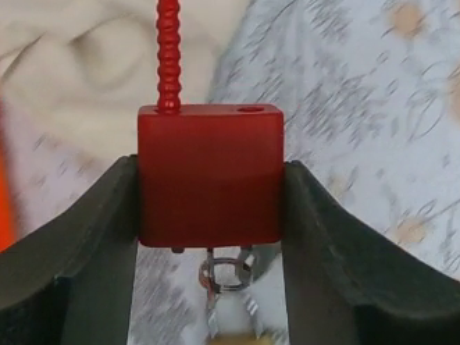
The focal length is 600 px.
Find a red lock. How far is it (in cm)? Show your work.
Position in the image: (213, 145)
Edge pixels: (139, 176), (282, 176)
Apparent size = 282 - 139 = 143 px
Physical size ≈ 3.1 cm
Depth = focal length × physical size / apparent size = 600 × 3.1 / 143 = 13.0 cm
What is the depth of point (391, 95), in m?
0.29
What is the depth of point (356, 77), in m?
0.29
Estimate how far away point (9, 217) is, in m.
0.35
